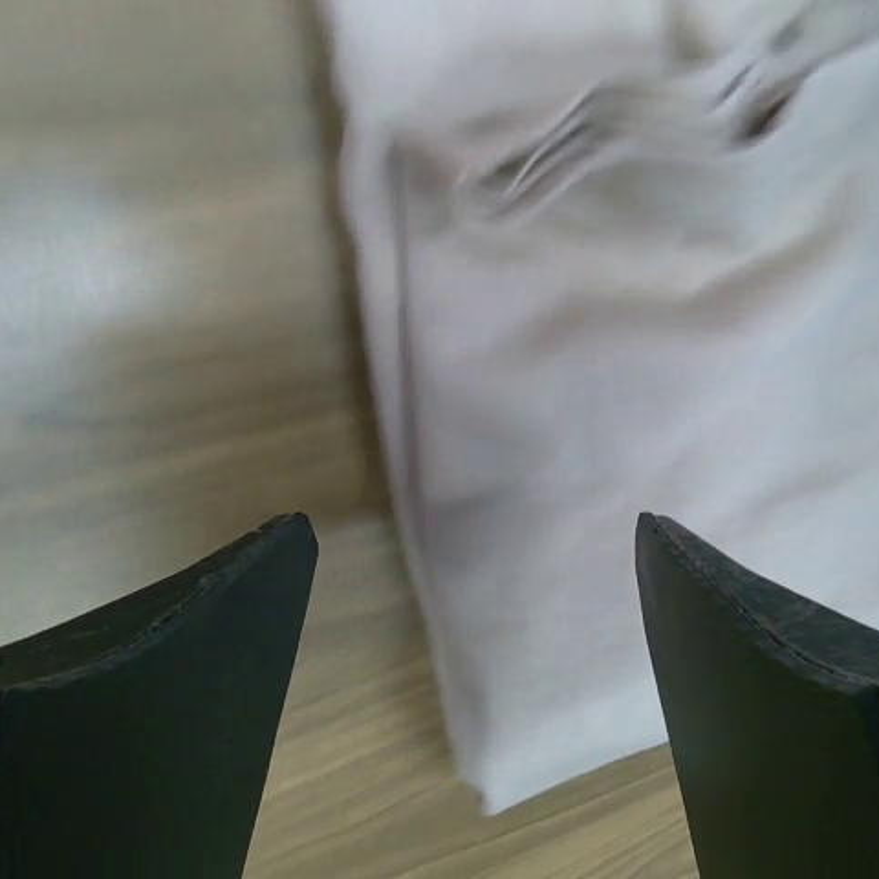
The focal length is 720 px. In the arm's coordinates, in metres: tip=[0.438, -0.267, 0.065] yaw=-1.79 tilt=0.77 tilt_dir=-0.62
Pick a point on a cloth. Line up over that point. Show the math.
Cloth: pixel (775, 334)
Going straight down, the gripper lands at: (427, 486)
Error right in the picture ≈ 0.107 m
Error up in the picture ≈ 0.036 m
Picture right, in the arm's axes = (cos(yaw), sin(yaw)) = (cos(-1.79), sin(-1.79)) = (-0.217, -0.976)
Picture up, in the arm's axes = (-sin(yaw), cos(yaw)) = (0.976, -0.217)
Move = error right * picture right + error up * picture up = 0.107 * (-0.217, -0.976) + 0.036 * (0.976, -0.217) = (0.012, -0.112) m
Target = tip + move = (0.438, -0.267) + (0.012, -0.112) = (0.450, -0.379) m
Length of the move = sqrt(0.012^2 + (-0.112)^2) = 0.113 m
Lined up before the move (within 0.02 m)? 0.113 >= 0.02, so no
